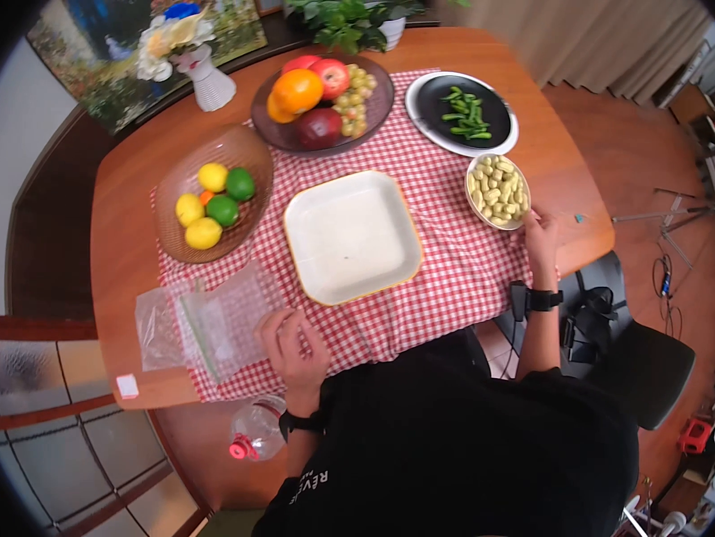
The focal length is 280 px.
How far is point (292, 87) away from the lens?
0.323 metres

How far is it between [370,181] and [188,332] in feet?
1.505

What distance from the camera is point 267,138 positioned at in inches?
16.24

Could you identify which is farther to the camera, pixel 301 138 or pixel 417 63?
pixel 417 63

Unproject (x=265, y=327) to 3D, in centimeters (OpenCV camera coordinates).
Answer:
(-11.6, 7.4, 32.5)

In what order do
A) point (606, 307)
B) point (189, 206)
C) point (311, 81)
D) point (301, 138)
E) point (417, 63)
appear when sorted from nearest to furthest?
point (311, 81), point (301, 138), point (189, 206), point (417, 63), point (606, 307)

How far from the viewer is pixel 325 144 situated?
0.401 metres

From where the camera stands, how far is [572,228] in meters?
0.462

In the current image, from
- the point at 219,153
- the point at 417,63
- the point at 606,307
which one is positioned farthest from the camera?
the point at 606,307

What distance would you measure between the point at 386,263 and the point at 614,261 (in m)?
0.959

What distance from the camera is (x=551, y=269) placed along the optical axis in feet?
1.220

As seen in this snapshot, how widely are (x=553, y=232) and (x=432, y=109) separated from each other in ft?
1.119

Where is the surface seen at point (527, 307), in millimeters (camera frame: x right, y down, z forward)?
(294, 68, 407)

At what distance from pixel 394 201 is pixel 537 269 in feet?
0.895

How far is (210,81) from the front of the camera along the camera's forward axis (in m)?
0.468

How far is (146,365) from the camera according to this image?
1.460 ft

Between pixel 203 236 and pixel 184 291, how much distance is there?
0.143 meters

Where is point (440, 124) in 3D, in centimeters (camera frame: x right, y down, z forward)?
(16.4, -29.1, 48.1)

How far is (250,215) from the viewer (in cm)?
48.8

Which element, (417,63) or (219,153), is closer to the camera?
(219,153)

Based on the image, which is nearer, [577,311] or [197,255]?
[197,255]

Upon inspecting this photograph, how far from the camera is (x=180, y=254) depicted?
1.546 ft

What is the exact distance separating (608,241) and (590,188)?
5.51 inches
